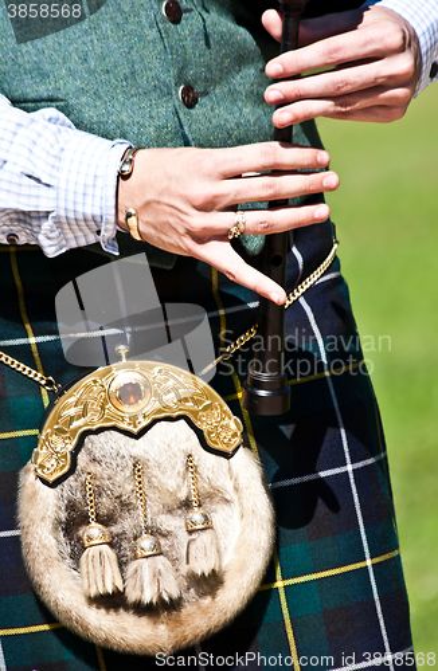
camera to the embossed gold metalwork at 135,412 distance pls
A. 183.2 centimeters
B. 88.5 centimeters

B.

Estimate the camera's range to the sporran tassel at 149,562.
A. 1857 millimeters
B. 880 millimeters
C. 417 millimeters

B.

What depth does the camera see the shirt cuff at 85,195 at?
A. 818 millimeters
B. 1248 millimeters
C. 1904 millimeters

A.

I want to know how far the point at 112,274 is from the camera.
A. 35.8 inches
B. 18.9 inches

A.

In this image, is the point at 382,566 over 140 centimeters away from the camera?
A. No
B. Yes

A.

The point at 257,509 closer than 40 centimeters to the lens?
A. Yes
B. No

B.

